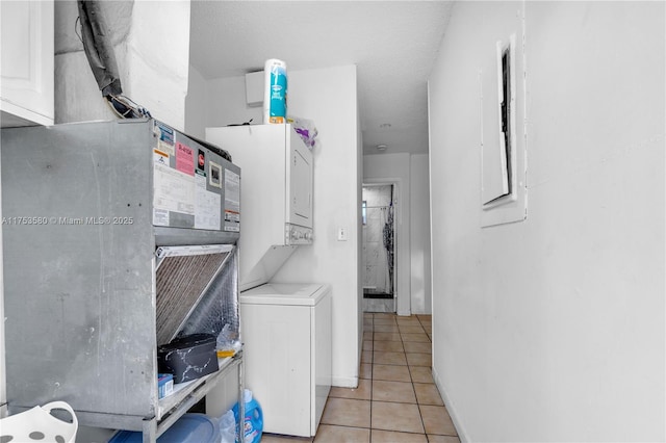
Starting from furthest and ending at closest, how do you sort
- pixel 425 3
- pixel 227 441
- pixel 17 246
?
pixel 425 3 → pixel 227 441 → pixel 17 246

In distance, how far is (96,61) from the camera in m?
1.07

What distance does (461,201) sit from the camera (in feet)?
6.30

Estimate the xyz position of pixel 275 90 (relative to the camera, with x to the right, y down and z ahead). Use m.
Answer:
(-0.40, -0.89, 2.17)

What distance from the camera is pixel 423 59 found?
8.61ft

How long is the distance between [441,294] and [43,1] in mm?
2596

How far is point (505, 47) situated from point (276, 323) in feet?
6.05

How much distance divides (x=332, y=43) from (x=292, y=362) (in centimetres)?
230

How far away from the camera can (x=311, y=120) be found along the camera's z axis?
2801 mm

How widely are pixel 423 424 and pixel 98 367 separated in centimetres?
197

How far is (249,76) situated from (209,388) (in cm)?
249

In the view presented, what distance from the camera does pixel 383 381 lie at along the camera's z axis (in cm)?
276

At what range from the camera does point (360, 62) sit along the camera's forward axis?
8.84 ft

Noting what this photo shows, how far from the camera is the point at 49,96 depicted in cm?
101

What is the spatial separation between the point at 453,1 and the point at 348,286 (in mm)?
2150

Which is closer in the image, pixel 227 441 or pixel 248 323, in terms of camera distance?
pixel 227 441

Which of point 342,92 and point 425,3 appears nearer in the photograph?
point 425,3

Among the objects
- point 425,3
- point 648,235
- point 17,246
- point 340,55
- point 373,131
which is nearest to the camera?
point 648,235

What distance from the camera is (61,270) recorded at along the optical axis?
3.22 feet

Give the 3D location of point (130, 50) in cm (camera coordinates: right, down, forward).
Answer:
(-73, -61, 114)

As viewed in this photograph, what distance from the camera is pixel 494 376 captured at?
1437mm

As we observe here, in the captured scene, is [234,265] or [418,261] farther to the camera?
[418,261]

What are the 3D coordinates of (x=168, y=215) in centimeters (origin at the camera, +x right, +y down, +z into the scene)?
(-52, -2, 101)
